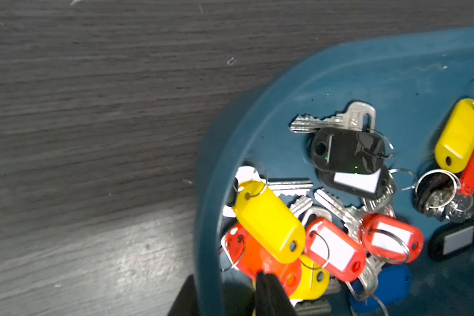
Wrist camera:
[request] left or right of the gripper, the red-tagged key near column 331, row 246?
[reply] right
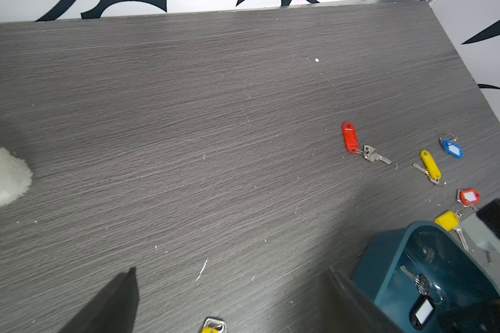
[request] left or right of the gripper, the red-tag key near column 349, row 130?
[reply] right
